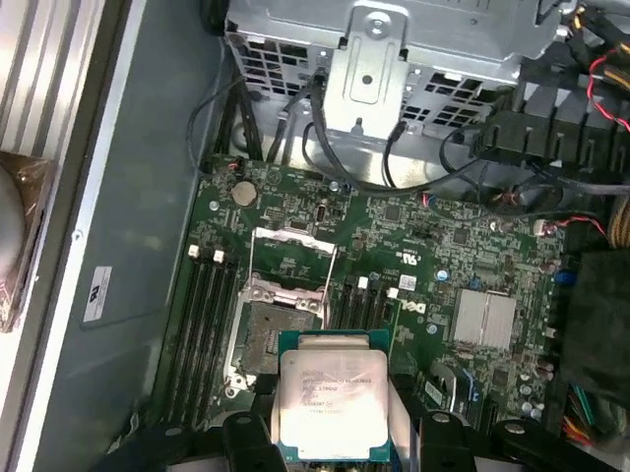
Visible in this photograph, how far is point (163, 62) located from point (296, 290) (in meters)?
0.182

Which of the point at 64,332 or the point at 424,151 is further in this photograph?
the point at 424,151

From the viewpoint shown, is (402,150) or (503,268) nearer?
(503,268)

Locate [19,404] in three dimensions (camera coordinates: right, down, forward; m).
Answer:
(-0.127, 0.071, 0.168)

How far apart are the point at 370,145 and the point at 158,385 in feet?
0.878

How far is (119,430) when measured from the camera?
0.280 m

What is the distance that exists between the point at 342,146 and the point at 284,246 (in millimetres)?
101

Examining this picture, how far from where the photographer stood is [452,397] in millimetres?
243

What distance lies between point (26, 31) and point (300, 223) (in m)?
0.313

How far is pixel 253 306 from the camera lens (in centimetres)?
31.4

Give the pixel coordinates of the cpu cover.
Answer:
(293, 236)

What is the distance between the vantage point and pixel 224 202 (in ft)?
1.066

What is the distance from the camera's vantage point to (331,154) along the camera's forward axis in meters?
0.271

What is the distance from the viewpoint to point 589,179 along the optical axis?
0.256m

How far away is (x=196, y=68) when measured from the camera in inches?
10.94

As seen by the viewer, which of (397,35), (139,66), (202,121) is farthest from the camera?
(202,121)

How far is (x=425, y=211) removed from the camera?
0.321 meters

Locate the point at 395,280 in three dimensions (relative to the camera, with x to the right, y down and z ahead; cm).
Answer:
(6.7, 3.3, 31.8)
